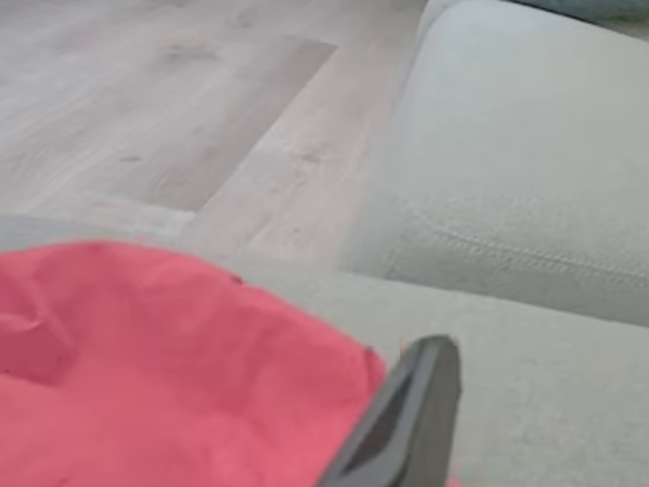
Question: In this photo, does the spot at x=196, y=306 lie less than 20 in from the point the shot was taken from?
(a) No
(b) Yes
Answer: b

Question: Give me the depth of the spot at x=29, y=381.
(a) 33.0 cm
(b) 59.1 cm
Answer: a

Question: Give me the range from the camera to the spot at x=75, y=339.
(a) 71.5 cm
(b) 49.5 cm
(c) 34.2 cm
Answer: c

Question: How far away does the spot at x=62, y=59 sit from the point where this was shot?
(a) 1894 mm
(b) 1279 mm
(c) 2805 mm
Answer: a

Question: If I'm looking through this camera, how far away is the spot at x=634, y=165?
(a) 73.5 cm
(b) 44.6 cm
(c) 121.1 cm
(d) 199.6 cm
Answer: a

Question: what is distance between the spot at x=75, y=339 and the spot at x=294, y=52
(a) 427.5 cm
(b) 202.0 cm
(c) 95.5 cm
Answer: b

